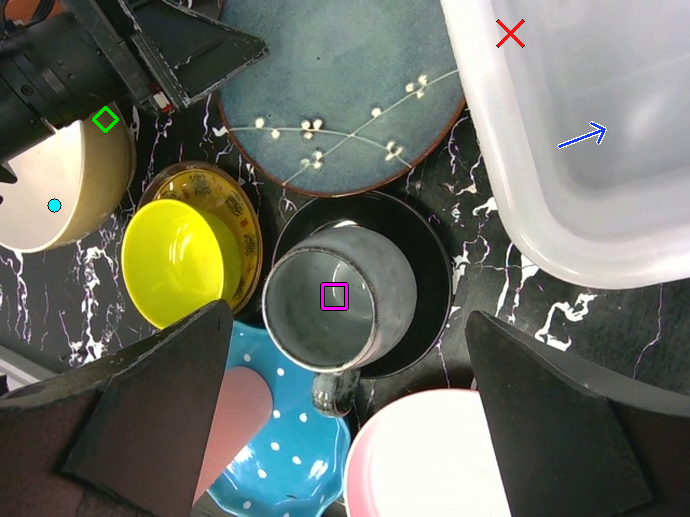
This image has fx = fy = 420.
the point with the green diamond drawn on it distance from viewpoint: 34.7 centimetres
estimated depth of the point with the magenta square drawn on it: 34.7 centimetres
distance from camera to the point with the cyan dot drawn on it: 41.8 centimetres
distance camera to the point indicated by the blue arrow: 26.2 centimetres
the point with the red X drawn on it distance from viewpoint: 26.3 centimetres
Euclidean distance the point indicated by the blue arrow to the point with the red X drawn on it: 8.4 centimetres
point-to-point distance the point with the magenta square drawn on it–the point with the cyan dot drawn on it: 30.4 centimetres
